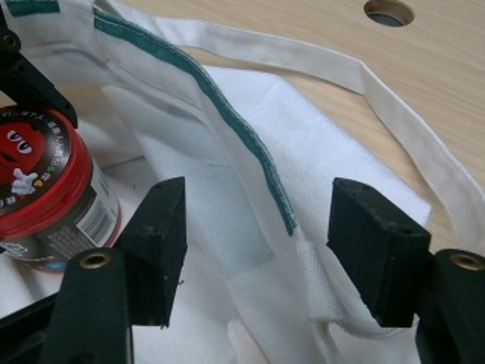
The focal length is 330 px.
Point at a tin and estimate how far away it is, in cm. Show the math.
Location: (14, 185)
Edges: (0, 242), (64, 117)
Size in the image = sqrt((64 - 0)^2 + (242 - 117)^2) = 140 px
Real size ≈ 6.2 cm
Depth = focal length * real size / size in the image = 330 * 6.2 / 140 = 14.6 cm
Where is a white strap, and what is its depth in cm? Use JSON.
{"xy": [240, 44], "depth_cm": 26.2}
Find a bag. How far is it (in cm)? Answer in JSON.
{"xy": [217, 125], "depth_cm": 15.0}
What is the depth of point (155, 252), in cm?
7.1
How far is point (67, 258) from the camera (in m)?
0.173
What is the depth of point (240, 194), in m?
0.159
